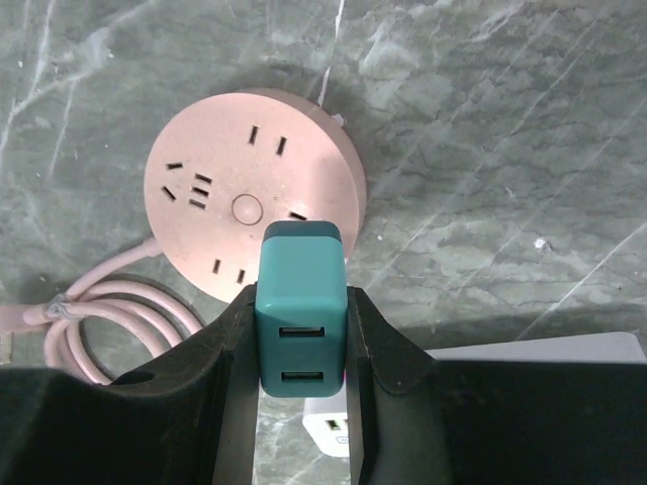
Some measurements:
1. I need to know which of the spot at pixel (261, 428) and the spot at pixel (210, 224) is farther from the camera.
The spot at pixel (261, 428).
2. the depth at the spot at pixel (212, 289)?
0.215 metres.
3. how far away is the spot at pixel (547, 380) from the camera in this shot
0.033 metres.
